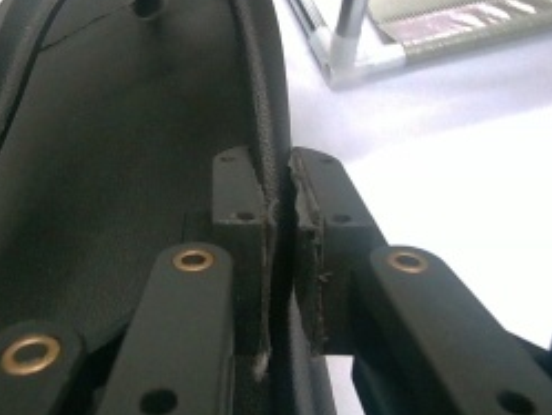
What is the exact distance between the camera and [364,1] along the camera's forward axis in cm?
17.7

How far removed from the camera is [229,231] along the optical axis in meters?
0.082

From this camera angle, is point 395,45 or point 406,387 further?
point 395,45

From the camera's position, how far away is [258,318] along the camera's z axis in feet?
0.279

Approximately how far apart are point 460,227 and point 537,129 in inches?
2.42

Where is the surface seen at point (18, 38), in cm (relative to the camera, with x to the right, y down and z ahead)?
(-6.8, -4.5, 12.0)

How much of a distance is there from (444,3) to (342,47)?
2.98 inches

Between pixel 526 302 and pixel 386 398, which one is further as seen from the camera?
pixel 526 302

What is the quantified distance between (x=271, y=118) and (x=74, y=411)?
7.5cm

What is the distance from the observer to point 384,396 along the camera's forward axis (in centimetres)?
7.0

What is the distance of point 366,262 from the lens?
77 mm

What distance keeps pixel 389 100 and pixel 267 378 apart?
15.1 cm

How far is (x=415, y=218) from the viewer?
0.185 m

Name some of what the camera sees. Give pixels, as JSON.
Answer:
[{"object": "black slipper", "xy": [105, 205]}]

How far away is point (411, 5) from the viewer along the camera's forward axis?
23.4 centimetres

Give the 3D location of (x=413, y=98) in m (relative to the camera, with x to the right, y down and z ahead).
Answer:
(0.059, -0.047, 0.212)

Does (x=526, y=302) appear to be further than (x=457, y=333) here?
Yes

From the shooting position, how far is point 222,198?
0.090 metres
